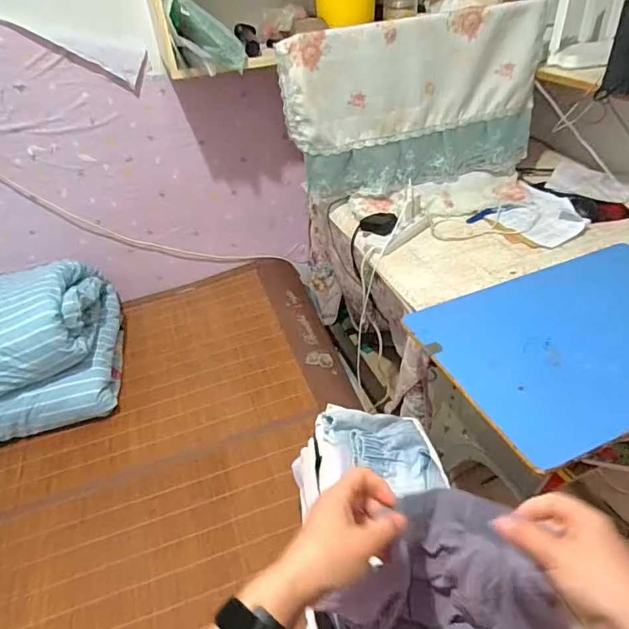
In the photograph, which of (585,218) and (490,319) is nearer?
(490,319)

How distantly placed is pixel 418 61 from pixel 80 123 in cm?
95.0

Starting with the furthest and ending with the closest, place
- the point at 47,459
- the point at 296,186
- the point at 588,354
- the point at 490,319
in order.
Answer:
the point at 296,186, the point at 47,459, the point at 490,319, the point at 588,354

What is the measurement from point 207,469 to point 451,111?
114.5cm

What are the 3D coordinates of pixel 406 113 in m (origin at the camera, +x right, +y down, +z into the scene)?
(0.248, -0.541, 1.298)

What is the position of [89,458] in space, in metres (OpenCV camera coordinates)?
(-0.579, 0.370, 1.204)

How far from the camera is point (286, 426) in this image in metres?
1.215

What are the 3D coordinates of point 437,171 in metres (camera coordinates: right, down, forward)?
(0.360, -0.417, 1.405)

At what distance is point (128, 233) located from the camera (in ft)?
5.336

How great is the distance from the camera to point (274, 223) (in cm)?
176.8

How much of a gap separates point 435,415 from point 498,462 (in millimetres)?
198

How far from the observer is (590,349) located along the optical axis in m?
0.880

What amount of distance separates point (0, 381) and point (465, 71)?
1.404 meters

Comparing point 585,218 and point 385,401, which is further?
point 385,401

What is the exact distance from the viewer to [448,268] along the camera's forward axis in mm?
1147

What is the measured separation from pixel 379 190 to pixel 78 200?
936 millimetres

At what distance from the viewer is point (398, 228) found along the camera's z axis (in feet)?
4.043

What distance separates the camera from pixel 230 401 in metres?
1.334

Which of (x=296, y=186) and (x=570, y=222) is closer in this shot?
(x=570, y=222)

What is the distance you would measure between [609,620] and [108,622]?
923 mm

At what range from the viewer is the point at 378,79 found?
1244 mm

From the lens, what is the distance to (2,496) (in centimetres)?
113.9

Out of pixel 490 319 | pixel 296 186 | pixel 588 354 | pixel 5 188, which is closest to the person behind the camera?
pixel 588 354
